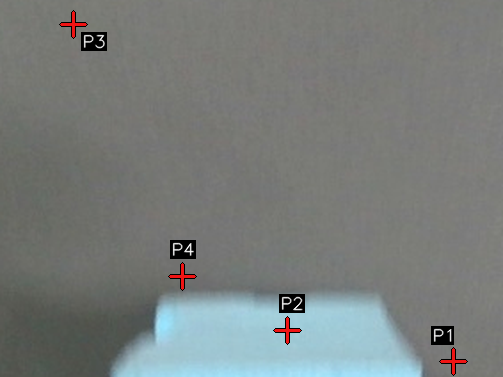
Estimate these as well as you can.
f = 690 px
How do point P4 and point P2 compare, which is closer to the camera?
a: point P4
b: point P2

b: point P2

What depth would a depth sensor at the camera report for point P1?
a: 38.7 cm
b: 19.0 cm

b: 19.0 cm

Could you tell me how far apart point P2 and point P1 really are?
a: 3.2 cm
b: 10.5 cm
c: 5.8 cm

c: 5.8 cm

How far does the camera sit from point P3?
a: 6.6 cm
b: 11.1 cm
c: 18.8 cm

c: 18.8 cm

